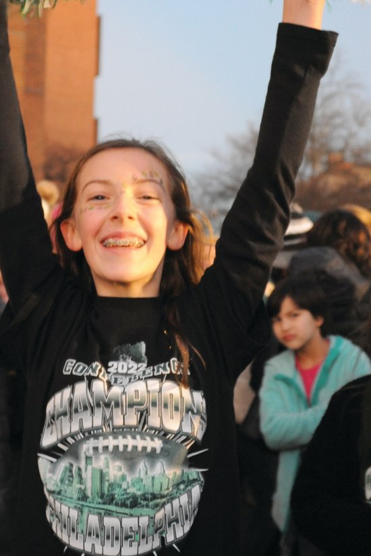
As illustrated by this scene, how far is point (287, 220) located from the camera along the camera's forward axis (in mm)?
1995

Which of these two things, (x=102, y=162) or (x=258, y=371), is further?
(x=258, y=371)

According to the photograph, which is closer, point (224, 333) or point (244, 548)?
point (224, 333)

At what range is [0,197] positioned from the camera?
6.37 ft

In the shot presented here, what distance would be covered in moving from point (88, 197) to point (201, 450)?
1.97ft

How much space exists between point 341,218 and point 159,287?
316 cm

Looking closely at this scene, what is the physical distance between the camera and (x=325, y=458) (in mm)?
2737

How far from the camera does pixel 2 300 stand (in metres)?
4.45

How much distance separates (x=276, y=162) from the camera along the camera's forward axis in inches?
74.2

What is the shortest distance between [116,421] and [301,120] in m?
0.73

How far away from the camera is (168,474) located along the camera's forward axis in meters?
1.85

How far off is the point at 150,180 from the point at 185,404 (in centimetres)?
50

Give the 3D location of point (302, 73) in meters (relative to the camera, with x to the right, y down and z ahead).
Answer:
(0.24, -0.42, 1.86)

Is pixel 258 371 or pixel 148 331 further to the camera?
pixel 258 371

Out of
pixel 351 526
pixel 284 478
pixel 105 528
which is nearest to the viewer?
pixel 105 528

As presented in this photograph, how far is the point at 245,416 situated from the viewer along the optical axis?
4567 mm

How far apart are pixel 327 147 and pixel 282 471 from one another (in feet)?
77.0

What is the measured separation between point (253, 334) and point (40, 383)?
47 centimetres

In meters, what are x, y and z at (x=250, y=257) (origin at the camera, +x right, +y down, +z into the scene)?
(0.14, -0.05, 1.96)

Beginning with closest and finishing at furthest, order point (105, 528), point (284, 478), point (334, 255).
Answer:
point (105, 528), point (284, 478), point (334, 255)

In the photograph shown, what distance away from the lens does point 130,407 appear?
6.09 feet

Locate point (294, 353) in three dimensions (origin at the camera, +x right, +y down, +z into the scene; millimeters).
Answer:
(493, 341, 4152)

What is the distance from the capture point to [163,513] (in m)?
1.84
